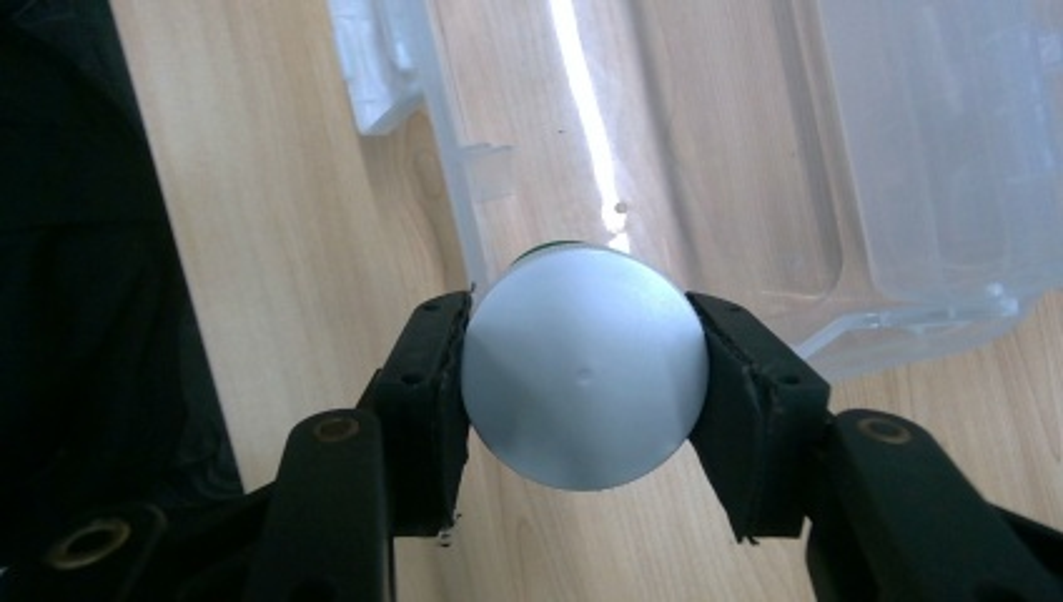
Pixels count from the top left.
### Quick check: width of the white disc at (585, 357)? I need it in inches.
1.5

